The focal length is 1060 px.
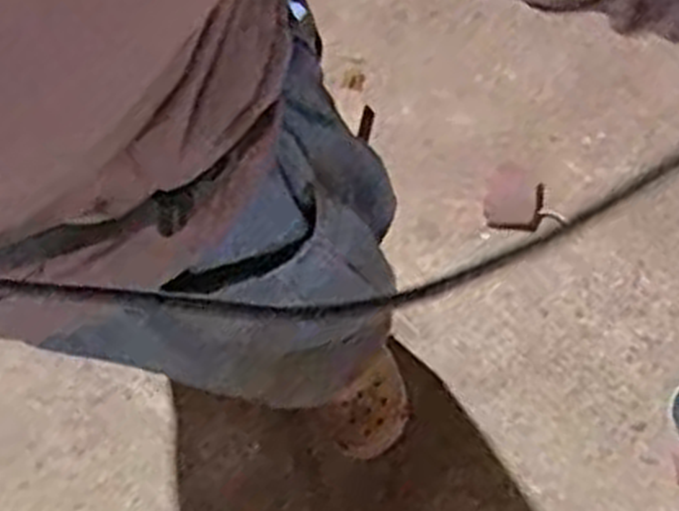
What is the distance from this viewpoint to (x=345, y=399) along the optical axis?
52.01 inches

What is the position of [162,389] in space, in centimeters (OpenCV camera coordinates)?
(-23.0, 17.4, 140.0)

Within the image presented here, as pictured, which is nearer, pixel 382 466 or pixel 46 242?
pixel 46 242

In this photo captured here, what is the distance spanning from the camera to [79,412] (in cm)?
138.1

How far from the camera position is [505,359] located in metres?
1.362

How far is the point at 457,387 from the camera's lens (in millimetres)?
1360

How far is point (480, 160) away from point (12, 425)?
69.6 cm

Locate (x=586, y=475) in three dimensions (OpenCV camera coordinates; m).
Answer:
(0.315, 0.281, 1.345)

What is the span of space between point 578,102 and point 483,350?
13.46 inches

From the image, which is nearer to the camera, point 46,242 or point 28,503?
point 46,242

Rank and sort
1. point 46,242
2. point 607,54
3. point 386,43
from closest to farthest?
point 46,242 → point 607,54 → point 386,43

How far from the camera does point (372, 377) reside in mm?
1334

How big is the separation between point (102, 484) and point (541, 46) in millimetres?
793

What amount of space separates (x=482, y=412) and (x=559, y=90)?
426mm

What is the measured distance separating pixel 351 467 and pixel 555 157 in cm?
47.9

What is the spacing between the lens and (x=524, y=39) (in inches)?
53.63

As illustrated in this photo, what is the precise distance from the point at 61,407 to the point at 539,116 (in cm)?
72.1

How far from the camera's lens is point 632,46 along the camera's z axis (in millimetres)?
1288

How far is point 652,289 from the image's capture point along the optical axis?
135.2 centimetres

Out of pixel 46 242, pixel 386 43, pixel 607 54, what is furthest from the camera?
pixel 386 43

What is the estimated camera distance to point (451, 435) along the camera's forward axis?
1.342 metres

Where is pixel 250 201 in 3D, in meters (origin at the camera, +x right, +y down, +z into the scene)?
(-0.045, -0.027, 0.540)

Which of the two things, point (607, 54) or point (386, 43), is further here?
point (386, 43)
